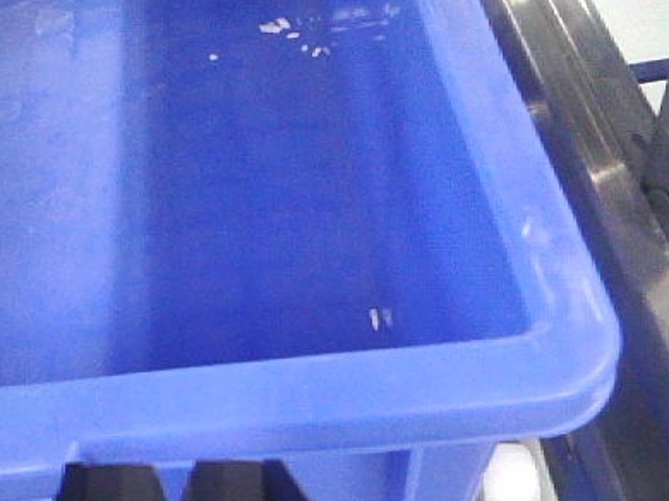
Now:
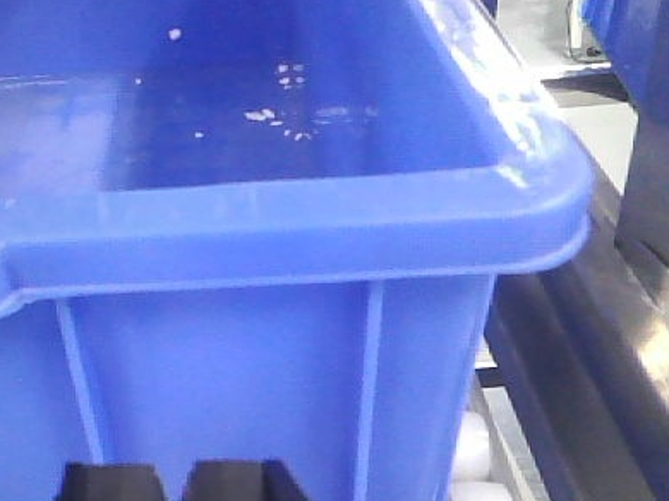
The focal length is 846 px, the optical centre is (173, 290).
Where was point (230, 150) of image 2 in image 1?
[247, 75]
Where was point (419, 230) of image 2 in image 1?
[458, 414]
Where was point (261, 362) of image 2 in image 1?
[311, 470]
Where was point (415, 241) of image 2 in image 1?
[455, 421]
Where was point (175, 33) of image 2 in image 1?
out of view
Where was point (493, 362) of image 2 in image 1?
hidden
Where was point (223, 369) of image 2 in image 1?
hidden
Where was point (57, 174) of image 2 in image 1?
[74, 116]
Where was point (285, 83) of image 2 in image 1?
out of view
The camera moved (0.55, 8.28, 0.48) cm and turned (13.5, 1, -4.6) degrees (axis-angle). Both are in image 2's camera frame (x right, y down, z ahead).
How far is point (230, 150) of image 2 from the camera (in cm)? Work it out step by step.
In image 1: (247, 75)
Lens distortion: small
Corrected for the turn = (247, 75) rotated by (-13.5, -1, 4.6) degrees = (239, 285)
Disparity in y = 285 − 150 = 135 px
Pixels from centre = 285 − 290 = -5 px
Depth = (focal length × move down − pixels from centre × move ahead) ÷ disparity = (846 × 8.28 − (-5) × 0.48) ÷ 135 = (7004.88 − (-2.4)) ÷ 135 = 7007.28 ÷ 135 = 51.9 cm
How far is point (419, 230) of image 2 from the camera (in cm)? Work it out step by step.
In image 1: (458, 414)
Lens distortion: small
Corrected for the turn = (458, 414) rotated by (-13.5, -1, 4.6) degrees = (441, 652)
Disparity in y = 652 − 230 = 422 px
Pixels from centre = 652 − 290 = 362 px
Depth = (focal length × move down − pixels from centre × move ahead) ÷ disparity = (846 × 8.28 − 362 × 0.48) ÷ 422 = (7004.88 − 173.76) ÷ 422 = 6831.12 ÷ 422 = 16.2 cm
